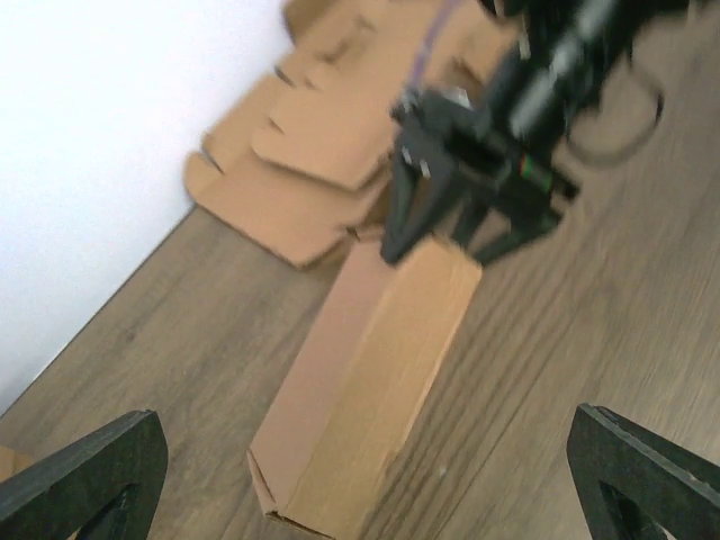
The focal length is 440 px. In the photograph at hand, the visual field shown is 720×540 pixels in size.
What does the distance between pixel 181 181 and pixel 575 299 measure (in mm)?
560

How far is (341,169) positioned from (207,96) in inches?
10.47

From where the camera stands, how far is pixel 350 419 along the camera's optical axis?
251 mm

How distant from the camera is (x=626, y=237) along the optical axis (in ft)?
1.232

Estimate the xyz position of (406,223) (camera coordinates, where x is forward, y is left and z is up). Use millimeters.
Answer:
(267, -25, 31)

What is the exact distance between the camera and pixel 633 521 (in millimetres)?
78

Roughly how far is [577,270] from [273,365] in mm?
297

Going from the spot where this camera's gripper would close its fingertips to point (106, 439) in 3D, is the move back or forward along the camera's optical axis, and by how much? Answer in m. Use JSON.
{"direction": "back", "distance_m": 0.019}

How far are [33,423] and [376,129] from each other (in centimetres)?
55.3

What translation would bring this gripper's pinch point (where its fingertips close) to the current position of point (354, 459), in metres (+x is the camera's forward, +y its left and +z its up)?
(0.155, 0.006, -0.071)

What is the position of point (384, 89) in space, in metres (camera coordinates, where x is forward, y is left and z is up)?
(0.591, -0.026, 0.248)

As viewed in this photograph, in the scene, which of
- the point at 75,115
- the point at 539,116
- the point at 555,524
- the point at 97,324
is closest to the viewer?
the point at 539,116

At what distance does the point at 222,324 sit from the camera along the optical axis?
1.643 feet

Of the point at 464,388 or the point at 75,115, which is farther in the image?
the point at 75,115

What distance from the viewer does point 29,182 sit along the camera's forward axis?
1.694 feet

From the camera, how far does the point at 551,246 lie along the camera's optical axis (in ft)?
1.305

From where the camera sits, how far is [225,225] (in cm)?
59.8

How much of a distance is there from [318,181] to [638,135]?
0.350 meters

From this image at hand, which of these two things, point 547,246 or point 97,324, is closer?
point 547,246

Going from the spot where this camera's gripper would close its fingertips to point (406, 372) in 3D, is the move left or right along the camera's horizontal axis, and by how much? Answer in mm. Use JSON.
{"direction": "right", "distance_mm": 25}

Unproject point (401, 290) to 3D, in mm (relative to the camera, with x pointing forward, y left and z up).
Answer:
(262, -22, -10)

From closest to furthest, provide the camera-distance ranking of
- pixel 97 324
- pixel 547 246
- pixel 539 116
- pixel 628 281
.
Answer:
pixel 539 116
pixel 628 281
pixel 547 246
pixel 97 324

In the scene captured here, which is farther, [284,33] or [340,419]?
[284,33]

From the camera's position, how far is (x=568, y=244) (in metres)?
0.393

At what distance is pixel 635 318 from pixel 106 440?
36.5 cm

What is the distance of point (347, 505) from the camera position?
248mm

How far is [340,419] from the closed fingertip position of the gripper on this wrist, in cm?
16.1
